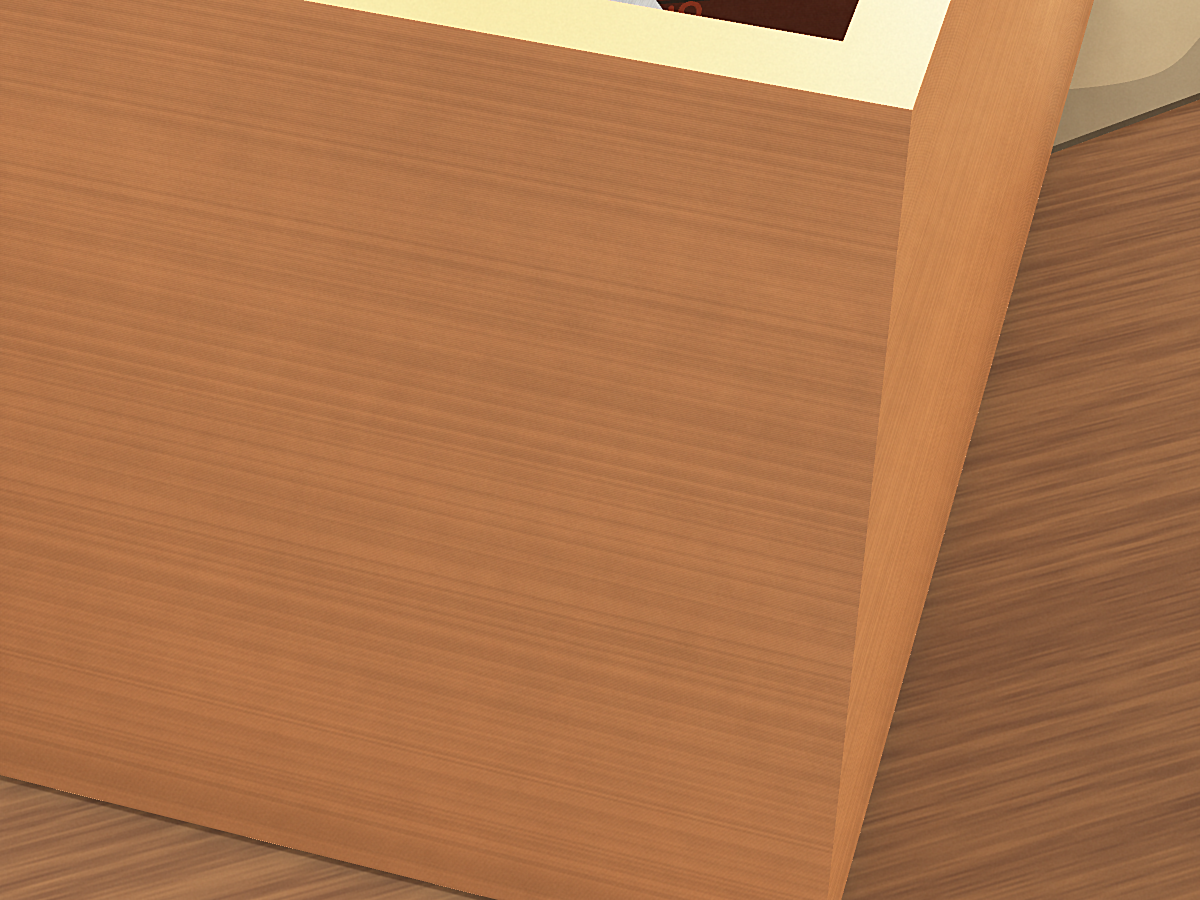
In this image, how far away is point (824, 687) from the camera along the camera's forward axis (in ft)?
1.51

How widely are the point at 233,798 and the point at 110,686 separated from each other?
37 millimetres

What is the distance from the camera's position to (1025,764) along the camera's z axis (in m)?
0.57

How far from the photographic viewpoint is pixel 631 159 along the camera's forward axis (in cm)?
39.1

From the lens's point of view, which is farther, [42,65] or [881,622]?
[881,622]

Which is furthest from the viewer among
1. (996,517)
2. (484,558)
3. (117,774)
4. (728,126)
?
(996,517)

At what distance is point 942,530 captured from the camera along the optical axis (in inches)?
23.81

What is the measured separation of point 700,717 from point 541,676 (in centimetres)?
3.1

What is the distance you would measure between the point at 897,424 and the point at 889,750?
5.67 inches

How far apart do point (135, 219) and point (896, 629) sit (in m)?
0.19

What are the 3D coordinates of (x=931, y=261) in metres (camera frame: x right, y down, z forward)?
(0.057, -0.032, 0.443)

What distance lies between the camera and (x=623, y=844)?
0.51 meters

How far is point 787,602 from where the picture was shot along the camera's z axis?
0.45 m

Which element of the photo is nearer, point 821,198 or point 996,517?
point 821,198

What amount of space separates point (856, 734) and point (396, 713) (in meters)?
0.09

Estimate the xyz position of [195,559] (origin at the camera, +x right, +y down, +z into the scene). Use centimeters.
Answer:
(-7.6, 2.1, 48.9)

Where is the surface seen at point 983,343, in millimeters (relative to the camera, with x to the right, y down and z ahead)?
(90, -25, 609)

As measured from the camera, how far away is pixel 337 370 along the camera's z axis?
0.44m

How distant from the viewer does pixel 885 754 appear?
56.9cm

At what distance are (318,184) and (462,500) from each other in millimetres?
69

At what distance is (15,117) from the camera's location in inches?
16.63

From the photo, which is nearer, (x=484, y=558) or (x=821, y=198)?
(x=821, y=198)

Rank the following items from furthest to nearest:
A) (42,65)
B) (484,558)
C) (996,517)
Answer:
(996,517)
(484,558)
(42,65)
